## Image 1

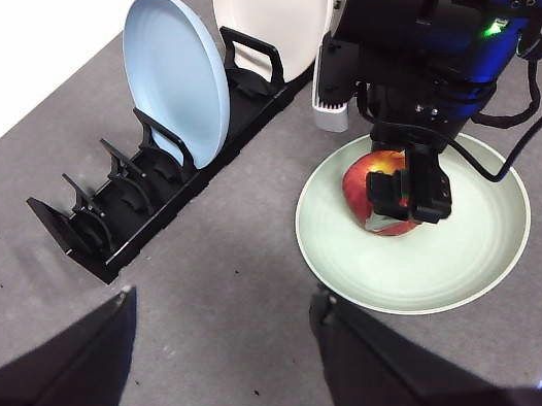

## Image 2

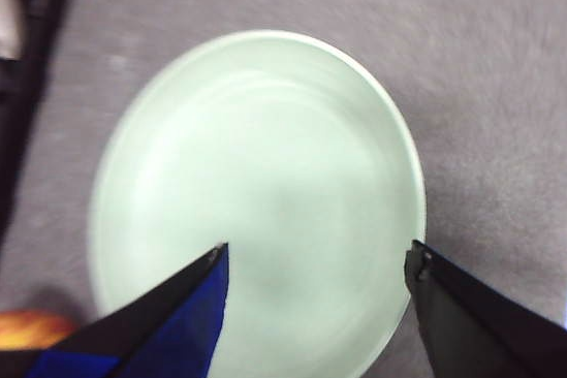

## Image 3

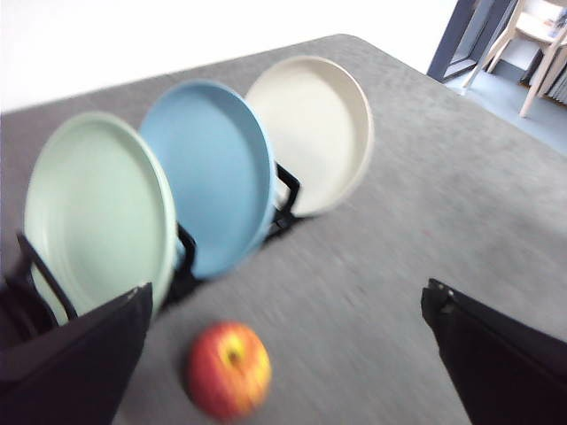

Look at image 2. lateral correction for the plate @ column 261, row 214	left
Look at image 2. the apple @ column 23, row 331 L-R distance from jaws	left by 16.7 centimetres
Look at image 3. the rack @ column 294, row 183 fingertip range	37.4 centimetres
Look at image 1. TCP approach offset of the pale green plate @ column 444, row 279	24.5 centimetres
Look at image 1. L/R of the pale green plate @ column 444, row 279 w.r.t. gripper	right
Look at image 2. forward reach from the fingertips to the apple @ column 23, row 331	10.0 centimetres
